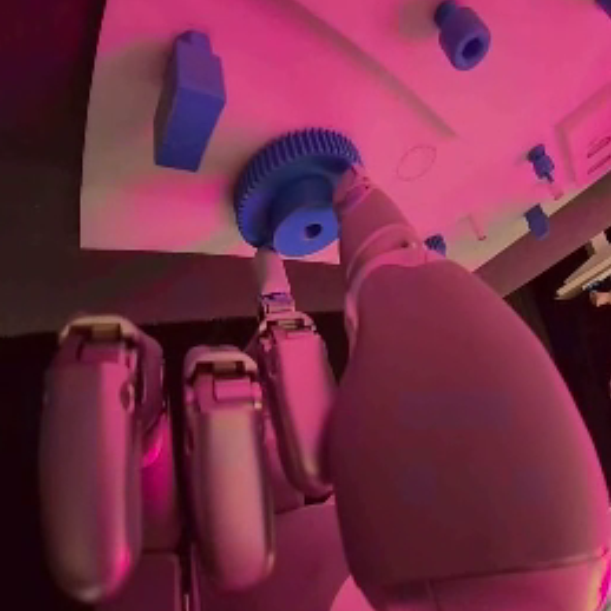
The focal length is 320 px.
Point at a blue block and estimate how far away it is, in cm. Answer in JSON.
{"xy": [189, 97], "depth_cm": 6.0}
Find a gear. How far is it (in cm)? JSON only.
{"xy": [296, 192], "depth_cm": 11.7}
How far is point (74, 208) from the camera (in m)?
0.10
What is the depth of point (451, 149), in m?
0.16
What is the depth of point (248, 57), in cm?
8.1
